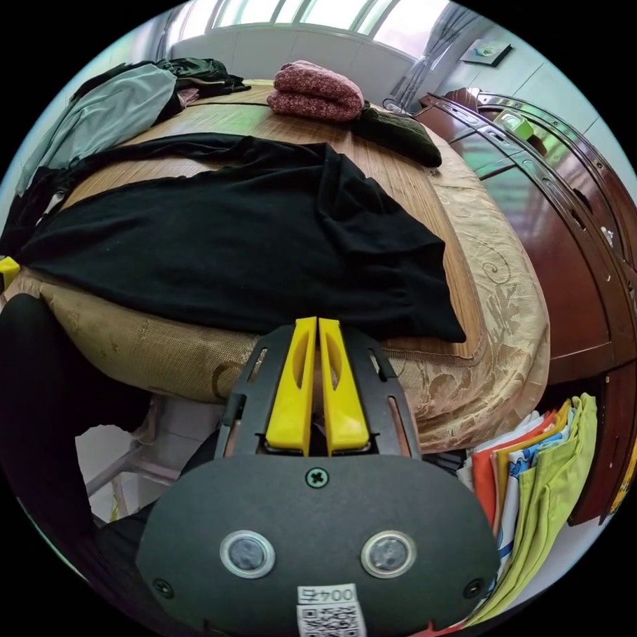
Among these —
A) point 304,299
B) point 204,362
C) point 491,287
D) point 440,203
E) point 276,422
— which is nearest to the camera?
point 276,422

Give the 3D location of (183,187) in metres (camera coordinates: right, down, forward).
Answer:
(-0.195, -0.193, 0.207)

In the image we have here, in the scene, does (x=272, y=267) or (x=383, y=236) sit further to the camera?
(x=383, y=236)

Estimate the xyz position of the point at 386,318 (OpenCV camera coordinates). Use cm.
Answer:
(7.2, -0.1, 19.9)

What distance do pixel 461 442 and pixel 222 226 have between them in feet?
1.495

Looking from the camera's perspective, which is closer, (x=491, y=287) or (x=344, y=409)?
(x=344, y=409)

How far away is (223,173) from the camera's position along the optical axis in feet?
0.739

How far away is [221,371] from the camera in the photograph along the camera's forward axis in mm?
158

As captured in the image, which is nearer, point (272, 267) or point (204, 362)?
point (204, 362)

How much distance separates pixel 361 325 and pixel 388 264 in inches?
3.64

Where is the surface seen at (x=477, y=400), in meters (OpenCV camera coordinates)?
(0.250, 0.125, 0.225)

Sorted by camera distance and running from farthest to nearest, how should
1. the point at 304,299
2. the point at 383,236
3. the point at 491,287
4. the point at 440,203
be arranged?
the point at 440,203, the point at 491,287, the point at 383,236, the point at 304,299

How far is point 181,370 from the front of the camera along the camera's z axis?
0.511 ft

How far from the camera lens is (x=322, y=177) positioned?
241 mm

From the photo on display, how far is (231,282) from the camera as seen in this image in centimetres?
17.4

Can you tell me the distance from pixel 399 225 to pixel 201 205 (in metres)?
0.270

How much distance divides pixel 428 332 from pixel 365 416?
6.84 inches

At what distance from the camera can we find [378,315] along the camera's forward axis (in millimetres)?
200

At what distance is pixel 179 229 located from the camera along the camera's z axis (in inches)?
7.02

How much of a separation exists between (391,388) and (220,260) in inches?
7.40

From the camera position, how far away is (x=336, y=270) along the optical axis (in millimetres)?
207

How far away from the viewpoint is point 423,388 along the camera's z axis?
0.197 metres

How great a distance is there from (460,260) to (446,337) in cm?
20.4
